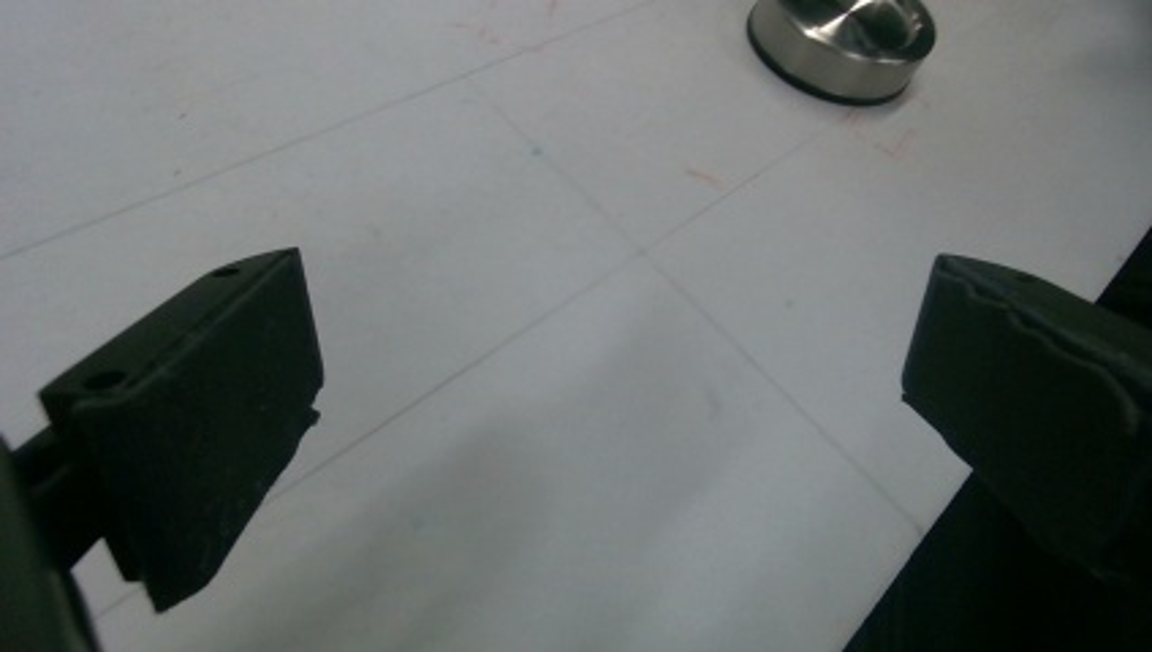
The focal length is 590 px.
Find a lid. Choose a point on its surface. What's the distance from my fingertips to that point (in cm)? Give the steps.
Where the fingertips would meet: at (602, 300), depth ≈ 10.8 cm
Lid: at (840, 42), depth ≈ 22.6 cm
Forward = object depth − fingertip depth = 22.6 − 10.8 = 11.8 cm
Right of the fingertips ≈ 9.7 cm
Down from the fingertips ≈ -10.5 cm
Distance = √(forward² + right² + down²) = √(11.8² + 9.7² + (-10.5)²) = 18.5 cm
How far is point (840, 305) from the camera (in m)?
0.186
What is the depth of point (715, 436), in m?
0.157
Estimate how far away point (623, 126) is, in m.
0.208
